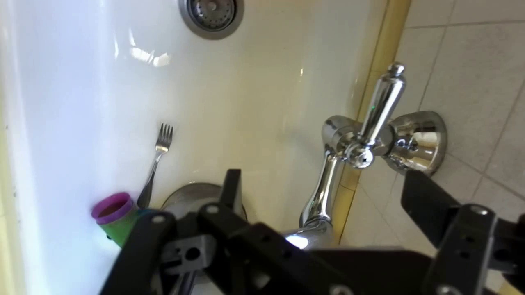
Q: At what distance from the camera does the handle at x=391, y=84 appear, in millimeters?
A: 215 mm
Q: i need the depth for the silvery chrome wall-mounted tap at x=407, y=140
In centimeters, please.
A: 29 cm
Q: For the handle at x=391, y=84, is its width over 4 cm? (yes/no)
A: no
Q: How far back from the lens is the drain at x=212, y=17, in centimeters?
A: 56 cm
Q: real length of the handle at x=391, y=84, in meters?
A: 0.06 m
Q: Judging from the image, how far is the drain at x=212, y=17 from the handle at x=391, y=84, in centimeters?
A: 44 cm
